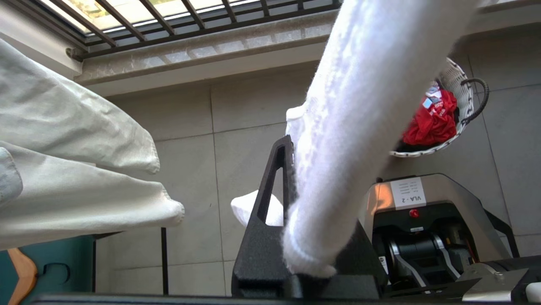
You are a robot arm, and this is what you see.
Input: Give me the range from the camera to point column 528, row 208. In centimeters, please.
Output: 105.6 cm
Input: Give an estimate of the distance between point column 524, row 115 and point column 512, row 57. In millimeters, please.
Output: 257 mm
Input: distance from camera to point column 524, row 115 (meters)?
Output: 1.109 m
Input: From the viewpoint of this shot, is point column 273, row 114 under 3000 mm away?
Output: Yes
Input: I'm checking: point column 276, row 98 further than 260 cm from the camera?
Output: No
